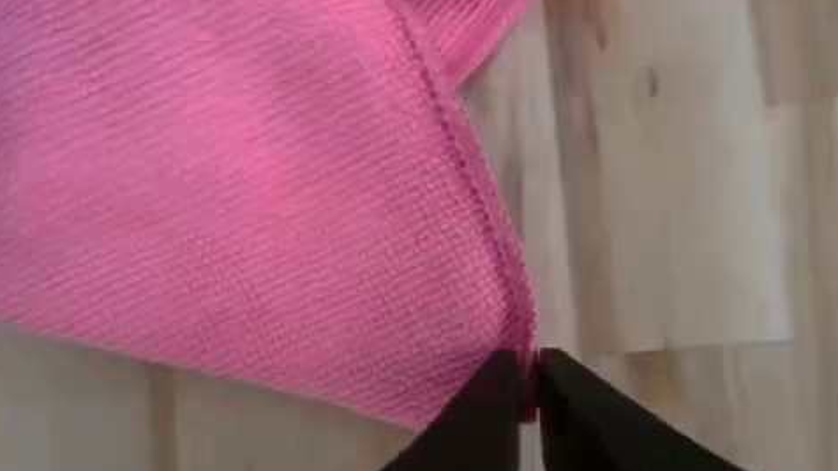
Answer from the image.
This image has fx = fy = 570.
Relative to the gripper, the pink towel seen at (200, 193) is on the left.
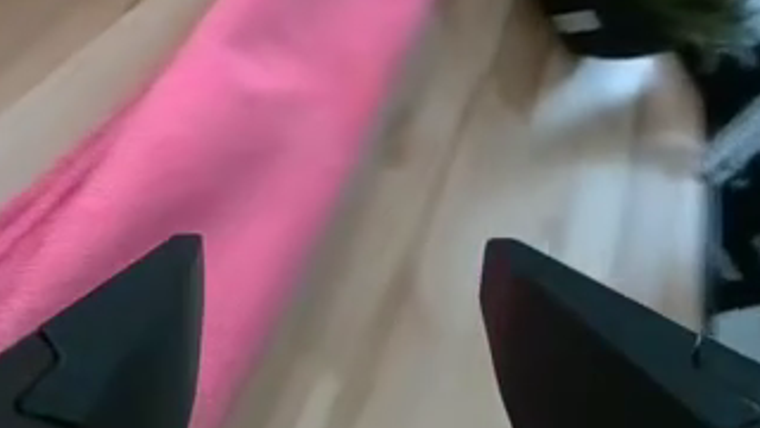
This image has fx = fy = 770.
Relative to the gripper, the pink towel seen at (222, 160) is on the left.
